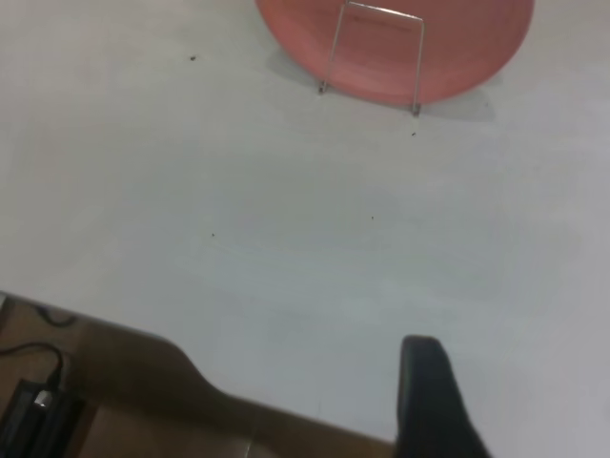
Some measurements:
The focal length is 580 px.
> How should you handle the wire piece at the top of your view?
Grip it gently by the thin wire
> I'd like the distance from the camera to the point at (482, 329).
0.424 metres.
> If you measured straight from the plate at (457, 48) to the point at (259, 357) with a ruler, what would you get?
0.285 metres.
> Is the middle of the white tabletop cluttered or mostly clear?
Mostly clear, with a few specks
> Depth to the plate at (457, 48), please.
0.462 metres.
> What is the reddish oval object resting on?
The white tabletop
